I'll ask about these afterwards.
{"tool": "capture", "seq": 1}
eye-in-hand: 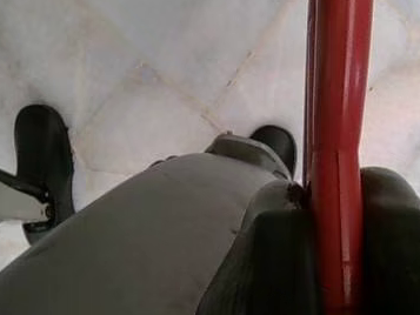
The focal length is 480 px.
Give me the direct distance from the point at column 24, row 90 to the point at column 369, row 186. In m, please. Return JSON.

{"estimate_m": 0.633}

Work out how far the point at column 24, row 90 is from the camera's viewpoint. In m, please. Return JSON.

{"estimate_m": 0.642}

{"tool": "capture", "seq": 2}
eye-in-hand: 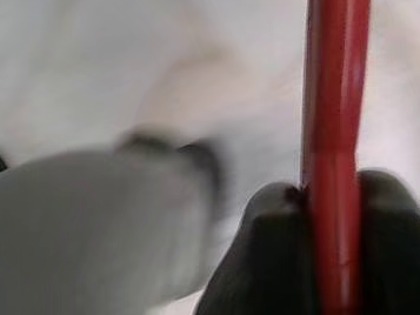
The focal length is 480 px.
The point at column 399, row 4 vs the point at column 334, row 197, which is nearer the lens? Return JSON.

{"estimate": "point at column 334, row 197"}

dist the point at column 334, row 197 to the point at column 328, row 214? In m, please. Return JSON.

{"estimate_m": 0.003}

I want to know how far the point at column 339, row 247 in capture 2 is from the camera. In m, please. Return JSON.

{"estimate_m": 0.066}

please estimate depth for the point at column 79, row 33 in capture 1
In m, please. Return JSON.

{"estimate_m": 0.623}

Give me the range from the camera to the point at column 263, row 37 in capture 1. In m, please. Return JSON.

{"estimate_m": 0.587}

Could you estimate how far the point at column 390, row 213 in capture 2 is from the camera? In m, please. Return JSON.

{"estimate_m": 0.067}

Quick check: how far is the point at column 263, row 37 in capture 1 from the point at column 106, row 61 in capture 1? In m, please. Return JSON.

{"estimate_m": 0.201}

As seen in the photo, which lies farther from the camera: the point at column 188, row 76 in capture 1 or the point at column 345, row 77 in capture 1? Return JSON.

{"estimate": "point at column 188, row 76 in capture 1"}

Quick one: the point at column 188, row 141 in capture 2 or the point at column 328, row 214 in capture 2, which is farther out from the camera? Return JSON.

{"estimate": "point at column 188, row 141 in capture 2"}

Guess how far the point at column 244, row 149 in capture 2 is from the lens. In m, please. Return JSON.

{"estimate_m": 0.592}

